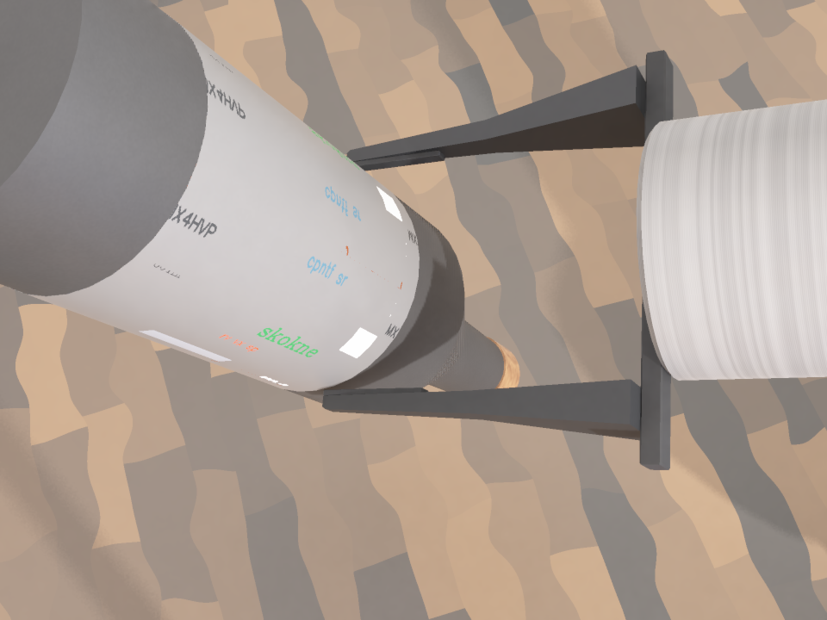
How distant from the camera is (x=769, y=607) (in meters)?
0.52

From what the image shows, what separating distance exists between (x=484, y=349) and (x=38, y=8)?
260mm

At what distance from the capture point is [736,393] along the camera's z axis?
1.903 feet

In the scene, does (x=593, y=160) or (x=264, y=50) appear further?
(x=264, y=50)

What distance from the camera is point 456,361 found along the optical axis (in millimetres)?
405

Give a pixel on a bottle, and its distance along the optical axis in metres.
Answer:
[214,213], 0.244 metres

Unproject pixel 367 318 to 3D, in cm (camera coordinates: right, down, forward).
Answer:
(-1.4, 0.2, 31.1)

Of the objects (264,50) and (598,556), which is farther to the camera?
(264,50)

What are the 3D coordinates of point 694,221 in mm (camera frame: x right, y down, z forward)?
(69, -22, 257)

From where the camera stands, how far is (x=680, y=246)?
0.26 metres

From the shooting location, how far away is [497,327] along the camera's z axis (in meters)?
0.60

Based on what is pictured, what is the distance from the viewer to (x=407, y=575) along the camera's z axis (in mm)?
529

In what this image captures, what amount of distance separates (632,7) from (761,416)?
0.32m

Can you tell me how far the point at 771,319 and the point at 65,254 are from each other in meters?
0.17

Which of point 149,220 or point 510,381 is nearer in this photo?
point 149,220

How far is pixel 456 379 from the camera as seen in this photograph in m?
0.42

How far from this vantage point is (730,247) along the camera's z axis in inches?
9.97
